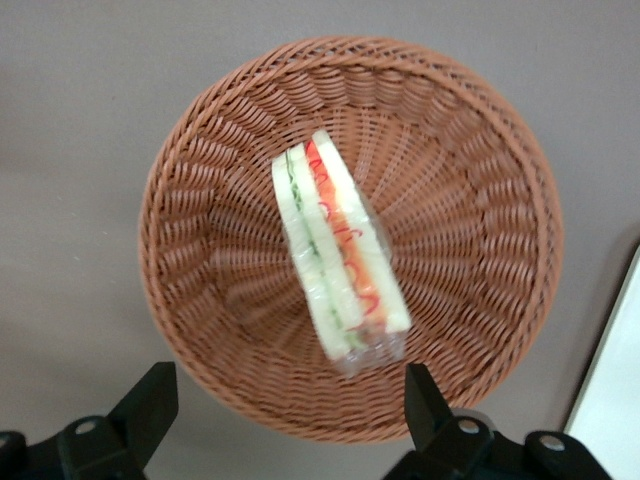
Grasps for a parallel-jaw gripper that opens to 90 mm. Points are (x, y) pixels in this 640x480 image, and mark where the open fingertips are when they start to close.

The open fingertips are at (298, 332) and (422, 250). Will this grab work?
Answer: Yes

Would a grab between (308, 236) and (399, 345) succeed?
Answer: No

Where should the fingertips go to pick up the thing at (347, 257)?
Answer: [[284, 305], [413, 234]]

